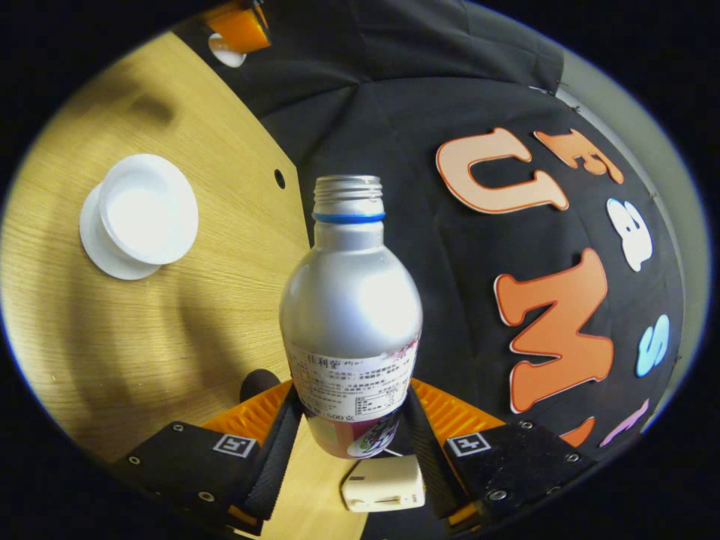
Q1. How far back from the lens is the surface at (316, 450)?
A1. About 26.9 centimeters.

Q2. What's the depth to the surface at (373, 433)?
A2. About 9.9 centimeters.

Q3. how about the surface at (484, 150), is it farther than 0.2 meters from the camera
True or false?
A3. True.

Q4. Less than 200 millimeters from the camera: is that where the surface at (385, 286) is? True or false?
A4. True.

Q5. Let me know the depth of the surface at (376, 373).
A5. About 8.1 centimeters.

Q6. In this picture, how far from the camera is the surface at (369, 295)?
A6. About 7.8 centimeters.

